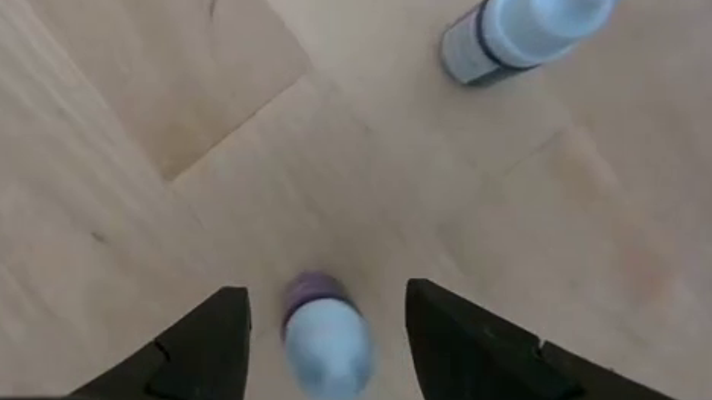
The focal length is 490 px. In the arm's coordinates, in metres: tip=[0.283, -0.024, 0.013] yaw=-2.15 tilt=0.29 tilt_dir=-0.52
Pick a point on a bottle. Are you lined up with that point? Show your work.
Bottle: pixel (548, 8)
Going straight down, the gripper lands at: (330, 296)
Error right in the picture ~ 0.035 m
Error up in the picture ~ 0.055 m
Picture right, in the arm's axes = (cos(yaw), sin(yaw)) = (cos(-2.15), sin(-2.15)) = (-0.547, -0.837)
Picture up, in the arm's axes = (-sin(yaw), cos(yaw)) = (0.837, -0.547)
Move = error right * picture right + error up * picture up = 0.035 * (-0.547, -0.837) + 0.055 * (0.837, -0.547) = (0.027, -0.059) m
Goal = tip + move = (0.283, -0.024) + (0.027, -0.059) = (0.310, -0.083) m
Length of the move = sqrt(0.027**2 + (-0.059)**2) = 0.065 m
Lined up (within 0.02 m)? 0.065 >= 0.02, so no
